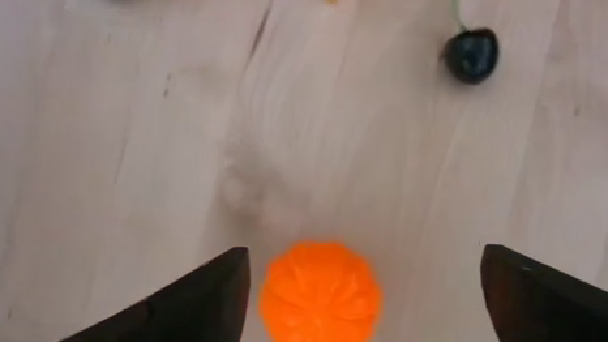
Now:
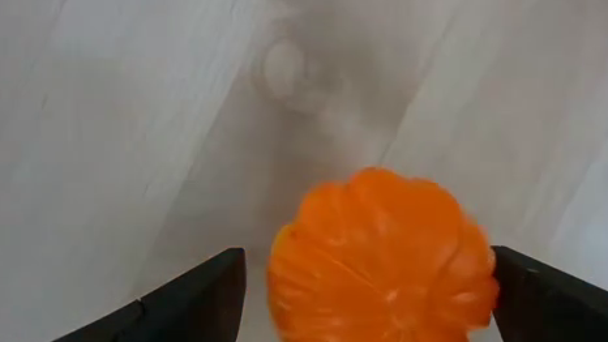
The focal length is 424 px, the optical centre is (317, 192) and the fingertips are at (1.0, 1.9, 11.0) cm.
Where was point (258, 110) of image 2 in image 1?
[225, 218]
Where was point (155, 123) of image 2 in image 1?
[172, 238]
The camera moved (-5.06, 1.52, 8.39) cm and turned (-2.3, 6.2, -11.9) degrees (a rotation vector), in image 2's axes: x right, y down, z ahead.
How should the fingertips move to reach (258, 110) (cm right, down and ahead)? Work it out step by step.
In image 1: (225, 218)
Lens distortion: small
Corrected for the turn = (225, 218) rotated by (2.3, -6.2, 11.9) degrees = (174, 177)
Parallax in x = 174 - 258 = -84 px
Pixels from centre = 174 - 317 = -143 px
Depth = (focal length × move right - pixels from centre × move ahead) / parallax = (424 × (-5.06) - (-143) × 8.39) / (-84) = (-2145.44 - (-1199.77)) / (-84) = -945.67 / (-84) = 11.3 cm
Right of the camera = (x - centre x) × depth / focal length = (258 - 317) × 11.3 / 424 = -1.6 cm
Down from the camera = (y - centre y) × depth / focal length = (110 - 192) × 11.3 / 424 = -2.2 cm
Offset = (right, down, depth) - fingertips = (-1.6, -2.2, 11.3) - (1.0, 1.9, 11.0) = (-2.6, -4.1, 0.3) cm
Between the fingers? no
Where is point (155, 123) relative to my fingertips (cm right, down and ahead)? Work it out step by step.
In image 1: (172, 238)
Lens distortion: small
Corrected for the turn = (172, 238) rotated by (2.3, -6.2, 11.9) degrees = (114, 186)
Parallax in y = 186 - 123 = 63 px
Pixels from centre = 186 - 192 = -6 px
Depth = (focal length × move down - pixels from centre × move ahead) / parallax = (424 × 1.52 - (-6) × 8.39) / 63 = (644.48 - (-50.34)) / 63 = 694.82 / 63 = 11.0 cm
Right of the camera = (x - centre x) × depth / focal length = (155 - 317) × 11.0 / 424 = -4.2 cm
Down from the camera = (y - centre y) × depth / focal length = (123 - 192) × 11.0 / 424 = -1.8 cm
Offset = (right, down, depth) - fingertips = (-4.2, -1.8, 11.0) - (1.0, 1.9, 11.0) = (-5.2, -3.7, 0.0) cm
Between the fingers? no
